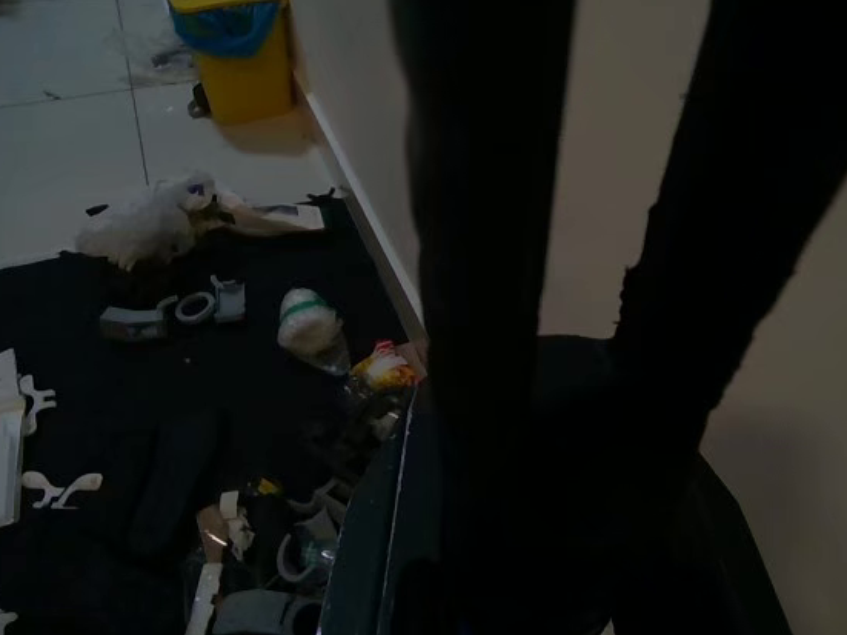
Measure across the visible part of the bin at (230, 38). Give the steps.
Actual span ≈ 10.7 cm
Opposite edges: (192, 47), (285, 27)
Span in pixels = √((285 − 192)² + (47 − 27)²) = 95 px
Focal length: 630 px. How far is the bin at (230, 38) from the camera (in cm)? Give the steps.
Distance = focal length × actual span ÷ span in pixels = 630 × 10.7 ÷ 95 = 71.0 cm
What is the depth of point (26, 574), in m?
0.400
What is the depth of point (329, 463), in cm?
45.1
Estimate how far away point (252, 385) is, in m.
0.508
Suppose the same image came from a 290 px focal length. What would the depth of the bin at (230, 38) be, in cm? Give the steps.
Distance = focal length × actual span ÷ span in pixels = 290 × 10.7 ÷ 95 = 32.7 cm
